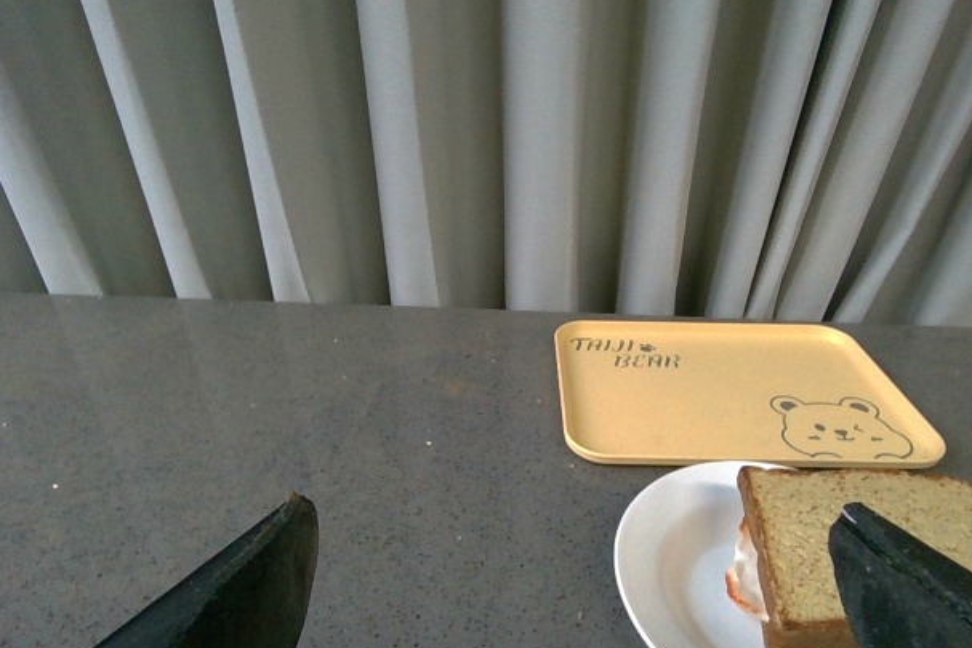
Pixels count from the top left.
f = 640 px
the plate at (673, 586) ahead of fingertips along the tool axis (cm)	19.0
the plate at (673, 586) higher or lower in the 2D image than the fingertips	lower
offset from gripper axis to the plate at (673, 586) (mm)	right: 87, then down: 223
